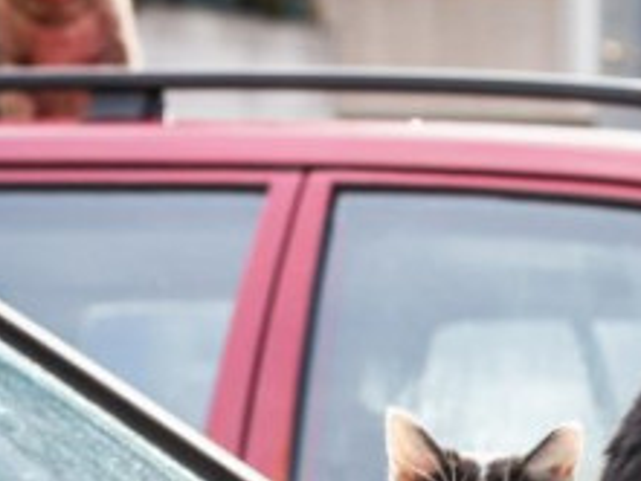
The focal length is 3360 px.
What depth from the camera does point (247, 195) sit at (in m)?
5.23

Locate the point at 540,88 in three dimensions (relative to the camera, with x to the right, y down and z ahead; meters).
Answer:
(0.33, -0.23, 5.09)

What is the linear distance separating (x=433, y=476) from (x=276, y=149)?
0.88 metres

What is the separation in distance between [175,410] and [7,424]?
1.74 metres

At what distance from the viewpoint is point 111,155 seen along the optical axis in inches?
212

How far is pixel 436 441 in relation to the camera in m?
4.60

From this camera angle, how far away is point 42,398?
344 cm

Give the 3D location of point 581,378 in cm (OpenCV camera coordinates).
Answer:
(38, 20, 490)

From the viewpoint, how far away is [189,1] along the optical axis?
1380 inches

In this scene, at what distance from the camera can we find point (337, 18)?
36372mm

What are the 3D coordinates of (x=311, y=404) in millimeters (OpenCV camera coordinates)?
(-13, 239, 4921)

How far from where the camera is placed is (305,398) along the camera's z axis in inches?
194

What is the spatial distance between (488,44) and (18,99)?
2953 cm

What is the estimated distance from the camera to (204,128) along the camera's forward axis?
5.39 m

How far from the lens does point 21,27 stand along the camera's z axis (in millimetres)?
8374

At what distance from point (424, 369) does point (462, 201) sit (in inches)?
10.3
